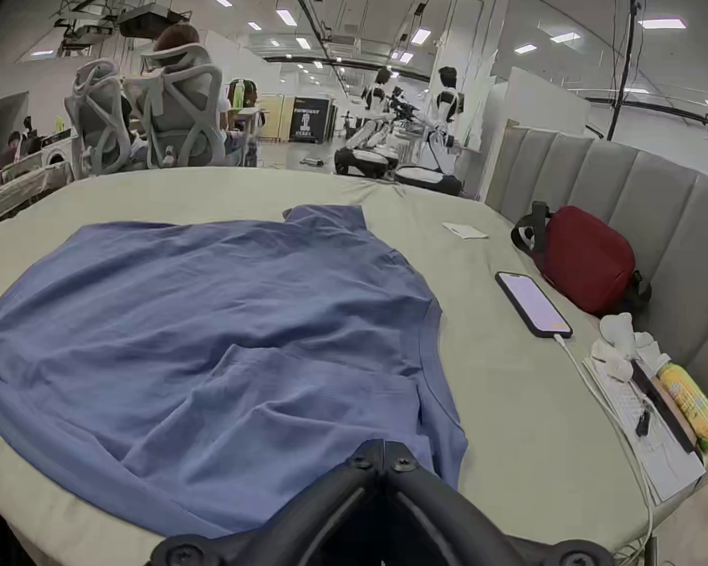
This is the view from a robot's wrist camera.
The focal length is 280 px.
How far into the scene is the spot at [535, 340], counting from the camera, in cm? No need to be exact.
About 31 cm.
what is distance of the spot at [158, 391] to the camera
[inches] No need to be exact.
About 7 in.
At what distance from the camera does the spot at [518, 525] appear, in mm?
About 121 mm.
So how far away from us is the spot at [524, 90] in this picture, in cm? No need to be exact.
About 215 cm.
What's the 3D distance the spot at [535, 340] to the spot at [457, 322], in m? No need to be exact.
About 0.11 m.
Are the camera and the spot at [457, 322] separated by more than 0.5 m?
No.
